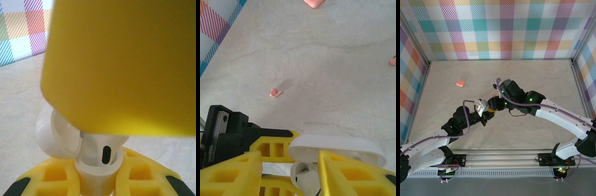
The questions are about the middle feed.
**Question:** Move the end effector until it points at the white earbud seen at <309, 185> — how far in each direction, sideways and vertical (inches)? Answer in a sentence.
**Answer:** The lateral and vertical move bringing the gripper in line with the white earbud seen at <309, 185> is 0.5 inches right and 1.0 inches down.

